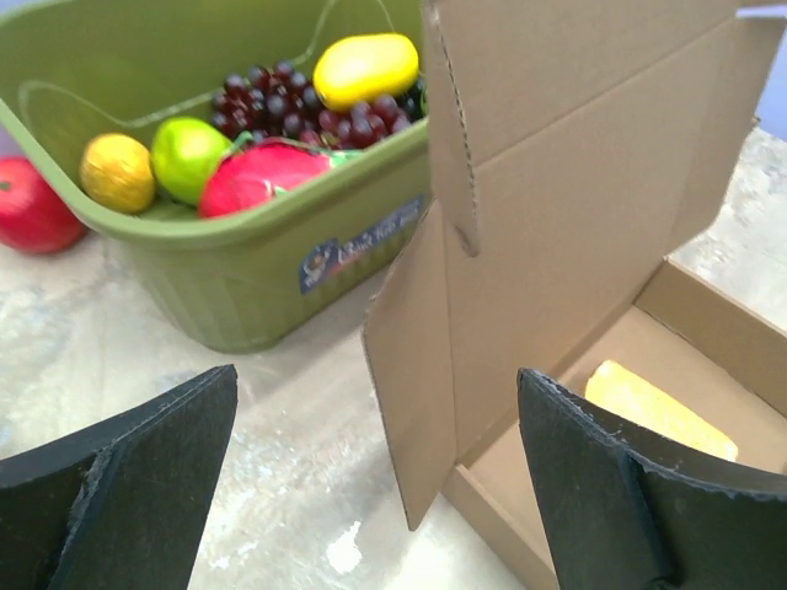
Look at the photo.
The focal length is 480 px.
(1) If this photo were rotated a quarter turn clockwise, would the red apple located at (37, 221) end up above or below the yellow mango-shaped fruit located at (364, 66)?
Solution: Above.
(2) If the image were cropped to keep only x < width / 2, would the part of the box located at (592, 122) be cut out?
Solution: Yes.
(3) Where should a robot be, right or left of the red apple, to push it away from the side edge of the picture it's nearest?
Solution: Left.
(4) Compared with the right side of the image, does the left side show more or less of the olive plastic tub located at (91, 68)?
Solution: More.
